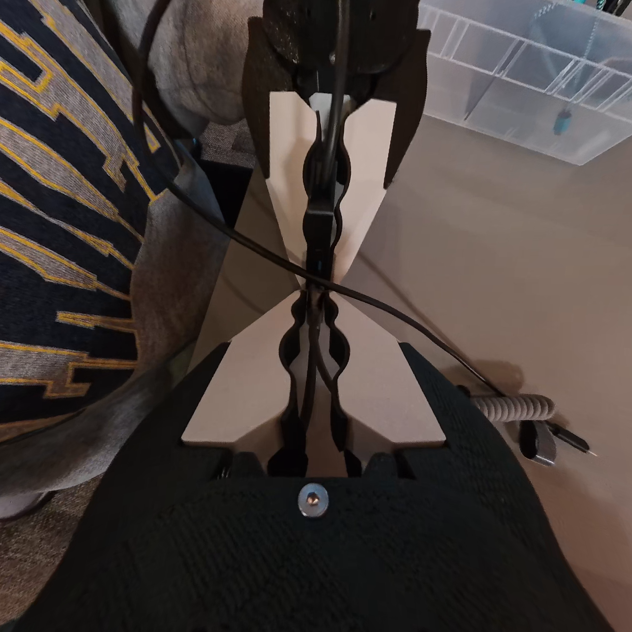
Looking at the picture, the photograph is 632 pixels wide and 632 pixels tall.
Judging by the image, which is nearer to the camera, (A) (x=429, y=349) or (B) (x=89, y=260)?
(B) (x=89, y=260)

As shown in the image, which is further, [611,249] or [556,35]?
[611,249]

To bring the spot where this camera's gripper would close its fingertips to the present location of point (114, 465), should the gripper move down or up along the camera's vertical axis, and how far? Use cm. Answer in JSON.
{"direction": "down", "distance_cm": 4.7}

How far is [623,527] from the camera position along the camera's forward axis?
0.658ft

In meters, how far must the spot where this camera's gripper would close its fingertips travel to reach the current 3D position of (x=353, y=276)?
0.08

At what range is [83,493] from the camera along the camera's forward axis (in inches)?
30.67

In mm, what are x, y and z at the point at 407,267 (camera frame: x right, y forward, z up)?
(80, 233, 43)

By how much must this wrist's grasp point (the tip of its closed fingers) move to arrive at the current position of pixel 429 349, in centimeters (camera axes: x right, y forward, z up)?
(9.3, 6.5, -4.1)

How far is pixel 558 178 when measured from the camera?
0.27m

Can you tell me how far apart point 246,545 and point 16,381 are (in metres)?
0.15

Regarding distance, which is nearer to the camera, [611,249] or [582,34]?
[582,34]

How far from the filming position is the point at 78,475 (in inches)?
9.99

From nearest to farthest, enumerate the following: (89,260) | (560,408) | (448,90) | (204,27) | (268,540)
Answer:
(268,540) → (89,260) → (204,27) → (560,408) → (448,90)

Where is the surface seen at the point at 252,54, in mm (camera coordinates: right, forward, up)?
(-31, 131, 129)

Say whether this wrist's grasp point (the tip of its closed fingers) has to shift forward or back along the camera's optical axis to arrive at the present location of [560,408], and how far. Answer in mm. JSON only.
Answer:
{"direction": "forward", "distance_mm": 63}

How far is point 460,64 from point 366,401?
0.986 feet

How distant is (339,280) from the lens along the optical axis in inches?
6.24

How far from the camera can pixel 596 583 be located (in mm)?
190

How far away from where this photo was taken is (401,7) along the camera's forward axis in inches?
4.78

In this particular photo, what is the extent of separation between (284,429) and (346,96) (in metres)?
0.17

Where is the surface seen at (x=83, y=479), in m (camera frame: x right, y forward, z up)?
(-0.234, 0.267, -0.165)

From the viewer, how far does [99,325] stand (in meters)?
0.15

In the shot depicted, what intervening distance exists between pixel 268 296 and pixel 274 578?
186 mm

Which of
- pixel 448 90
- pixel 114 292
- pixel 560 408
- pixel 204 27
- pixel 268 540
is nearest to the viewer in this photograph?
pixel 268 540

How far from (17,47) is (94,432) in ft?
0.85

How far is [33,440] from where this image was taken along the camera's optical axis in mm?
203

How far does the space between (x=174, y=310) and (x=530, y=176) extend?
363 mm
